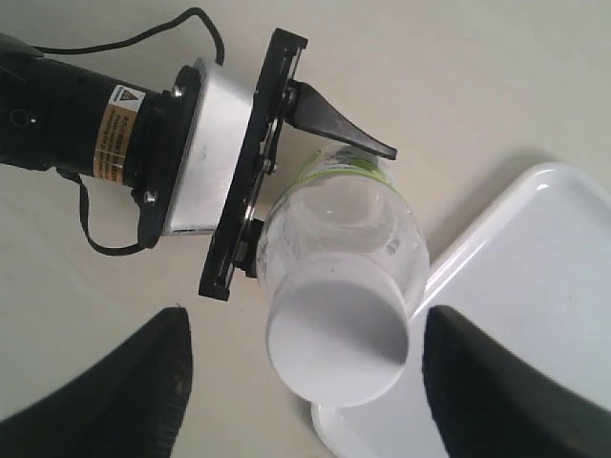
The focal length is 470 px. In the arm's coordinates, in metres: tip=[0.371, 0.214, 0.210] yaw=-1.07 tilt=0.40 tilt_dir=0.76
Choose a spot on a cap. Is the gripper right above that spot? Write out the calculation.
Cap: at (335, 334)
Where the gripper would land: (311, 340)
Gap right in the image ≈ 0.007 m
Gap up in the image ≈ 0.002 m
Image right, in the arm's axes = (cos(yaw), sin(yaw)) = (cos(-1.07), sin(-1.07)) = (0.480, -0.877)
Image up, in the arm's axes = (-sin(yaw), cos(yaw)) = (0.877, 0.480)
Move = gap right · image right + gap up · image up = 0.007 · (0.480, -0.877) + 0.002 · (0.877, 0.480) = (0.005, -0.005) m
New position = tip + move = (0.371, 0.214) + (0.005, -0.005) = (0.376, 0.209) m
Length of the move = √(0.005² + (-0.005)²) = 0.007 m
Lined up (within 0.02 m)? 0.007 < 0.02, so yes
